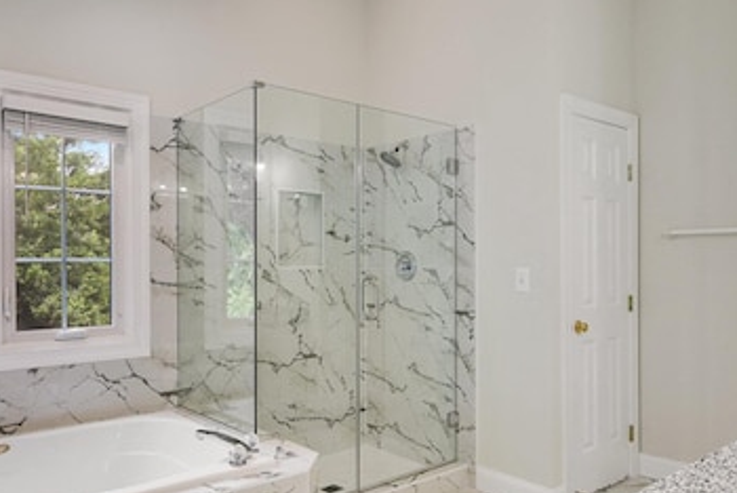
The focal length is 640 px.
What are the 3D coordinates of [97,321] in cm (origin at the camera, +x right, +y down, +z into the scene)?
(-128, 36, 306)

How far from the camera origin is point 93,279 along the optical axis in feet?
10.0

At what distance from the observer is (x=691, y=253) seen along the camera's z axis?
3.28m

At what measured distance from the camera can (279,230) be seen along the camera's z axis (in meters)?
3.12

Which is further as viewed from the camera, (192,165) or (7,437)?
(192,165)

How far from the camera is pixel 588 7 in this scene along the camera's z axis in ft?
10.6

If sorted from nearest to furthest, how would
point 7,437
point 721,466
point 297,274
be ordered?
1. point 721,466
2. point 7,437
3. point 297,274

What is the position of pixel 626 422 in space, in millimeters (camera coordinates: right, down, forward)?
(1430, 974, 3436)

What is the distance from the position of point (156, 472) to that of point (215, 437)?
0.35 metres

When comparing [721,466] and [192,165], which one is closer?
[721,466]

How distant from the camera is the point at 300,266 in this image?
3211mm

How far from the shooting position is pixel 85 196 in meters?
3.05

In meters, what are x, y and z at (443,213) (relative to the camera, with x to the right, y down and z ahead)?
(0.42, -0.18, 3.54)

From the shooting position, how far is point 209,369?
311cm

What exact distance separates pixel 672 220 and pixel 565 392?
114 cm

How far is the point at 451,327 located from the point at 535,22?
1.63 metres

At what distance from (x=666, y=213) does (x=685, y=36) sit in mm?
932

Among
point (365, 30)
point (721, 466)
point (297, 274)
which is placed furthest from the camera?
point (365, 30)

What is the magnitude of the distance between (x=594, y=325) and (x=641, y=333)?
16.9 inches

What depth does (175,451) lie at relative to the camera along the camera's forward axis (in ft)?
9.37

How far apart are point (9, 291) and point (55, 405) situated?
0.54 m

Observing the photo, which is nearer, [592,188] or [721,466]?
[721,466]

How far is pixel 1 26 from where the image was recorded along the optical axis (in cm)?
277
